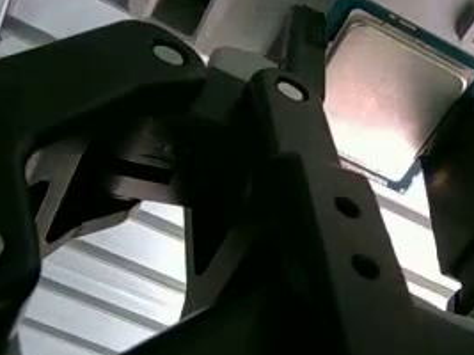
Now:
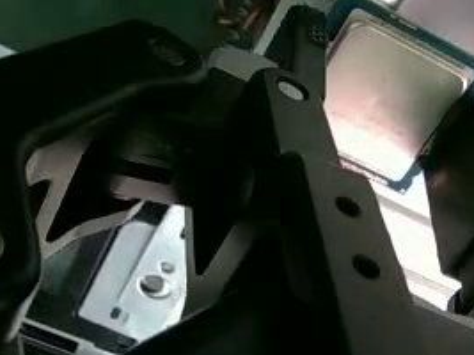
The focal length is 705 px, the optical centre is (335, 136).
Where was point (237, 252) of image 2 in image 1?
on the gripper
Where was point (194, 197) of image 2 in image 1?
on the gripper
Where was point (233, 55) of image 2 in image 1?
on the gripper
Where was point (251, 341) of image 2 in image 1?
on the gripper
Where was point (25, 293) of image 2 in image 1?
on the gripper
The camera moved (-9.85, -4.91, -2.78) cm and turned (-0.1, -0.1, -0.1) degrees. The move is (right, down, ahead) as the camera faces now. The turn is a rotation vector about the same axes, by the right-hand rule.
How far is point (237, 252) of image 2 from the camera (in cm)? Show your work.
In image 1: it moves with the camera, so can't triangulate
Depth by eye ≈ 9.7 cm
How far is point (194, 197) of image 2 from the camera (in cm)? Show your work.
In image 1: it moves with the camera, so can't triangulate
Depth by eye ≈ 11.3 cm
